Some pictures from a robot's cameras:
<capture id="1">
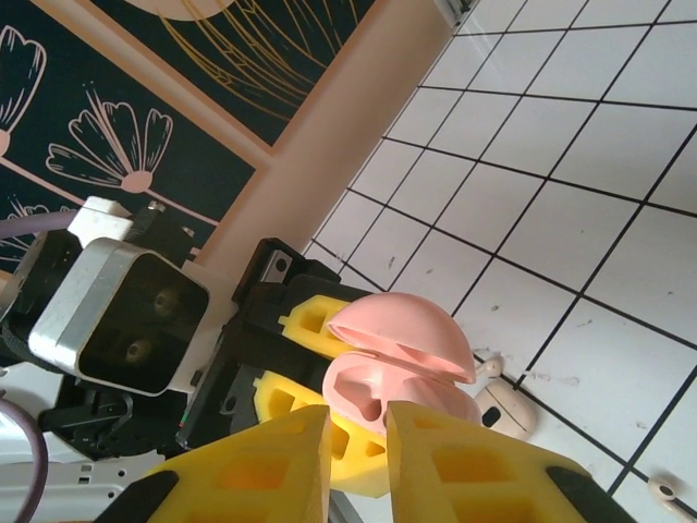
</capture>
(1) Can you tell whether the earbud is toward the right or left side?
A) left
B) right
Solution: B
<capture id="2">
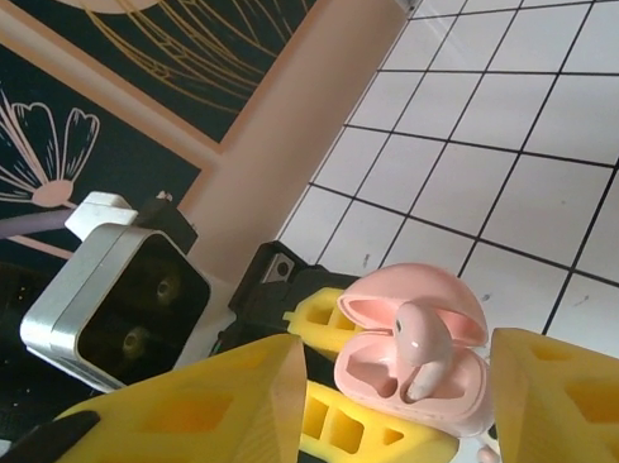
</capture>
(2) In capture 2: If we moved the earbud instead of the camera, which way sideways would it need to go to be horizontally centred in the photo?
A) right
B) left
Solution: B
